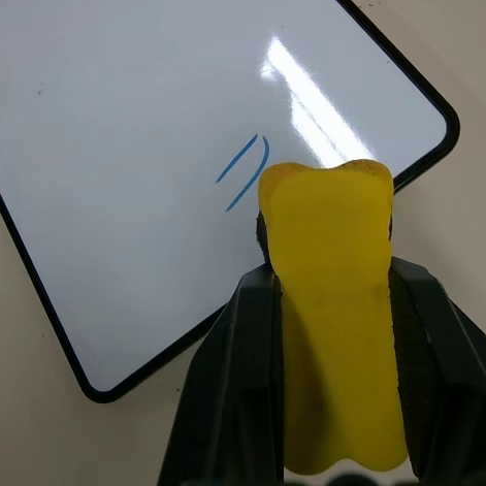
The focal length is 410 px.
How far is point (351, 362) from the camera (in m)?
0.09
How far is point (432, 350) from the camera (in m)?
0.07
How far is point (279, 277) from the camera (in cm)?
8.8
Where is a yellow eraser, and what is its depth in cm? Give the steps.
Pixel: (333, 301)
Endpoints: (324, 168), (340, 459)
Apparent span = √((340 − 324)² + (459 − 168)²) = 291 px
Real span ≈ 6.4 cm
Depth = focal length × real span / apparent span = 410 × 6.4 / 291 = 9.0 cm
